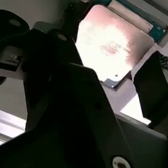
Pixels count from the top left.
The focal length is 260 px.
The cpu near [111, 38] lies at roughly 14.4 centimetres from the camera.
The point at [122, 73] lies at roughly 16.0 centimetres from the camera.
The point at [165, 86] lies at roughly 12.8 centimetres from the camera.
The point at [128, 51] lies at roughly 14.8 centimetres from the camera.
The point at [5, 129] lies at roughly 23.4 centimetres from the camera.
The point at [123, 143] lies at roughly 7.2 centimetres from the camera.
The point at [22, 69] lies at roughly 10.8 centimetres from the camera.
